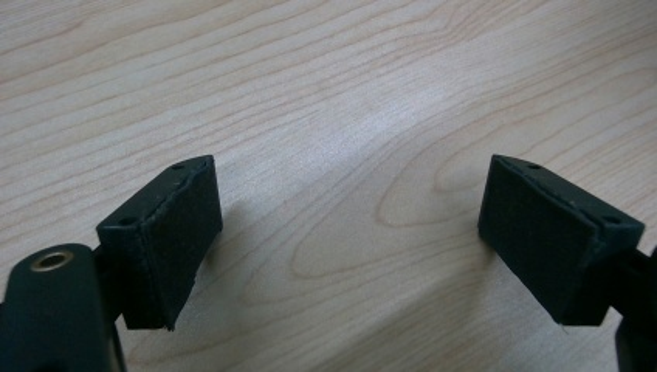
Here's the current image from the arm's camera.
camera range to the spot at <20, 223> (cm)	10.1
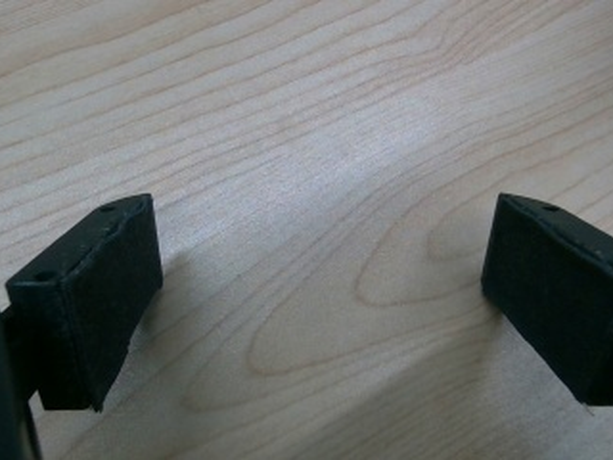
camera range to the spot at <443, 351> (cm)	9.6
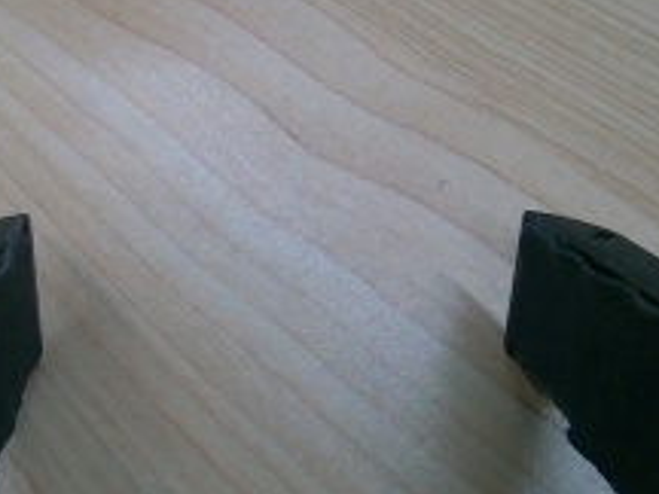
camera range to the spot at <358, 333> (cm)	10.7
